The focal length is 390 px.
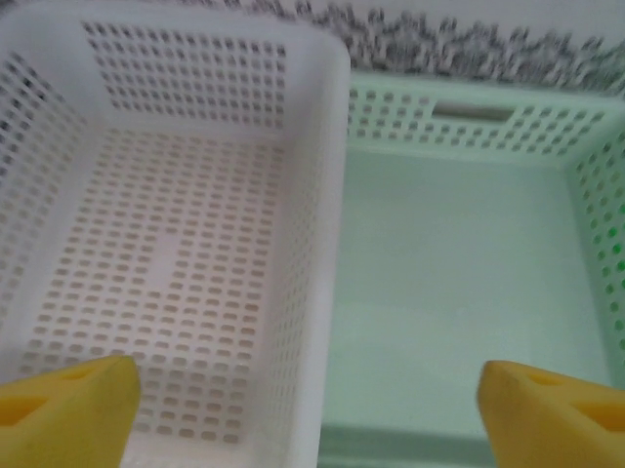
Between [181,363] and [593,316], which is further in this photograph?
[593,316]

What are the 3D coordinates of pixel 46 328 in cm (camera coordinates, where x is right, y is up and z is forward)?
(-20.4, -7.1, 29.8)

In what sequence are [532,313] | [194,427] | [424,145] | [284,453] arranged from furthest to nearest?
[424,145] → [532,313] → [194,427] → [284,453]

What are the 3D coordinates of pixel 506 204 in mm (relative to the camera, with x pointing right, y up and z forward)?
(188, 31, 358)

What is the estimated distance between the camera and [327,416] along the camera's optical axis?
28.0 centimetres

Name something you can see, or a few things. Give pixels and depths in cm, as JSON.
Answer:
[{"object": "white basket", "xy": [196, 293], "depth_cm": 30.8}, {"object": "pale green basket", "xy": [459, 274], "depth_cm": 32.9}]

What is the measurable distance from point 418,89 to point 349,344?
20.6 cm

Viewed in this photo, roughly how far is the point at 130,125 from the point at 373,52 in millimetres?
240

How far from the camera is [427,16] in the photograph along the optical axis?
11.99 inches

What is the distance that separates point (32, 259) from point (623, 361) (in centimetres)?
49.1

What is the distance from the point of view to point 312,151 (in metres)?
0.293

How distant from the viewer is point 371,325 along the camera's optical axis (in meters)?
0.306

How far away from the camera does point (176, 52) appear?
0.969ft

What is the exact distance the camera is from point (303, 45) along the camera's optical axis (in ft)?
0.932

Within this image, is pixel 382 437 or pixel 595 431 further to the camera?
pixel 382 437

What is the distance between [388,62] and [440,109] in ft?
0.229

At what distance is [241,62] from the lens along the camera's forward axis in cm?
29.8

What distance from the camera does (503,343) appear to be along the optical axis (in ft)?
1.013
